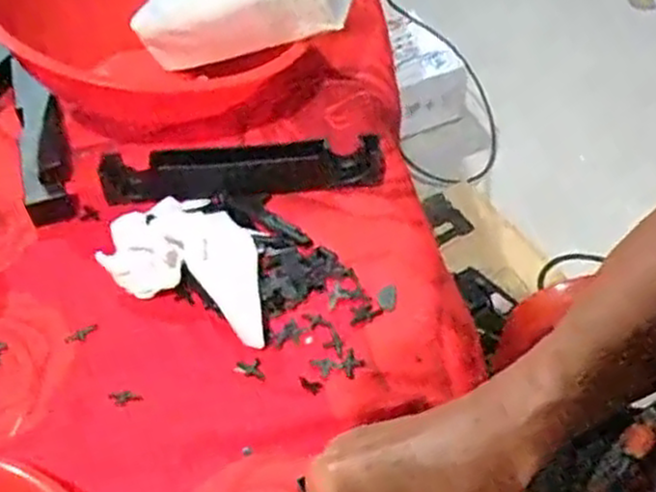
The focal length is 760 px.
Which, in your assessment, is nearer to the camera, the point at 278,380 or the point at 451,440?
the point at 451,440

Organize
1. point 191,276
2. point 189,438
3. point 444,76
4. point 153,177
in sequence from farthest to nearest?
point 444,76 > point 153,177 > point 191,276 > point 189,438

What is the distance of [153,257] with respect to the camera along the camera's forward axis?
0.464 m

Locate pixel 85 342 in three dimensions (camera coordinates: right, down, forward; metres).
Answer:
(-0.147, 0.059, 0.454)

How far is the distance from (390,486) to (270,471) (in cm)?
12.6

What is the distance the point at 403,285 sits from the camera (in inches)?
18.85

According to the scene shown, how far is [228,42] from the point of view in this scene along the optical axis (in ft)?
1.951

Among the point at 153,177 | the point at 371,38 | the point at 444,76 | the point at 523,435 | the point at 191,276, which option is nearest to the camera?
the point at 523,435

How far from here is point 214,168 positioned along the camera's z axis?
524 millimetres

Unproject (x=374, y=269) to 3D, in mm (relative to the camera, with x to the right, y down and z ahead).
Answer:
(30, 15, 488)

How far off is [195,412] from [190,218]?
140 mm

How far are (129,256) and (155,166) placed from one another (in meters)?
0.093

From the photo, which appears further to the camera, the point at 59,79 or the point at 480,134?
the point at 480,134

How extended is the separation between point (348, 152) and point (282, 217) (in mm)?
72

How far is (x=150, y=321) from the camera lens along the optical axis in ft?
1.531

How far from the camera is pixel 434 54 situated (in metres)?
1.334

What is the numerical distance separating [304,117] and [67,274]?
209 millimetres

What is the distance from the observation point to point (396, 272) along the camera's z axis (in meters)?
0.487

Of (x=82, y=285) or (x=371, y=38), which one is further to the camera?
(x=371, y=38)

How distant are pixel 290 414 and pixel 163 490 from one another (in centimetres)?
7.7

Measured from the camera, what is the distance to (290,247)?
49.7cm

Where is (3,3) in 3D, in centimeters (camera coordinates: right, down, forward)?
(-31.0, -23.2, 71.6)

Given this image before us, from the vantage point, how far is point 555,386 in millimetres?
298
